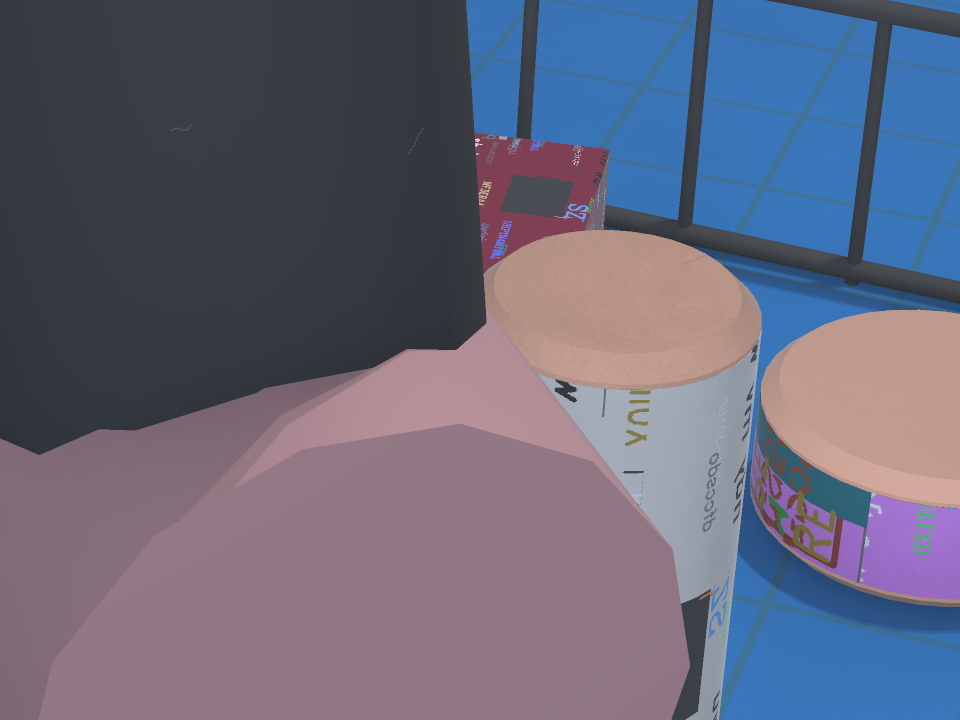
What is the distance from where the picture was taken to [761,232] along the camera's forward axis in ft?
2.78

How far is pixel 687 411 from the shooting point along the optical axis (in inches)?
20.81

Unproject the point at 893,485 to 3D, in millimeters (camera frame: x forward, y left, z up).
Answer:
(678, -93, -28)

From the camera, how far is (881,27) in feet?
2.57

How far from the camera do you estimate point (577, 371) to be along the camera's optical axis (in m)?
0.52

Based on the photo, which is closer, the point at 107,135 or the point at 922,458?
the point at 107,135

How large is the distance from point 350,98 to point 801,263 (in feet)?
1.60

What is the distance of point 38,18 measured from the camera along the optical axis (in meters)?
0.34

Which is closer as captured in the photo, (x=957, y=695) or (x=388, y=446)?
(x=388, y=446)

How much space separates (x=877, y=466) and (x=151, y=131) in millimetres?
366

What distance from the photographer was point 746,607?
0.69 m

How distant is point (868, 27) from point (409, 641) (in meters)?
0.63

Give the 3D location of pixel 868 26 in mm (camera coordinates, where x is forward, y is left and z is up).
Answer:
(972, -126, 108)

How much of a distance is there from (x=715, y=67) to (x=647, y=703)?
0.57 meters

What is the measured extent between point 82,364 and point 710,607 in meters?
0.22

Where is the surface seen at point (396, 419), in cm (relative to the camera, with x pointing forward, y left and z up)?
(35.7, 1.0, -0.7)

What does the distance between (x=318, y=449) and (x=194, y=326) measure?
2.1 cm

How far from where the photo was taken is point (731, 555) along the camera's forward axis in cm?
56.1

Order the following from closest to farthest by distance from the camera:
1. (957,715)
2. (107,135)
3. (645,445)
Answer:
(107,135), (645,445), (957,715)

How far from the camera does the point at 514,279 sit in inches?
21.43

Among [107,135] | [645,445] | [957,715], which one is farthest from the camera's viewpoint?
[957,715]

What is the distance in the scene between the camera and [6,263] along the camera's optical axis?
35.9cm
